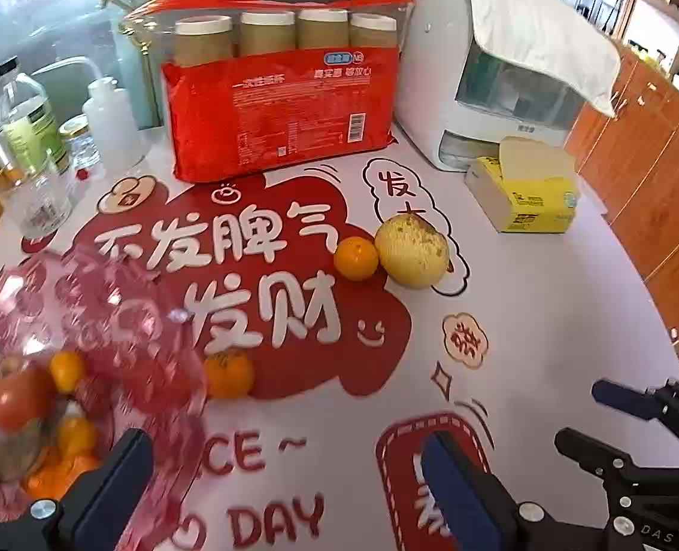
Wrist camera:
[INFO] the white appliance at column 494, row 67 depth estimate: 14.3 in
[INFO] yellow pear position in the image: column 412, row 250
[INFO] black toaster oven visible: no
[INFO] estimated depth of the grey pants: not in view
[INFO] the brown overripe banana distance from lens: no brown overripe banana in this image
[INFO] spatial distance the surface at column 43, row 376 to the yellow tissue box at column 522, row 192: 20.7 in
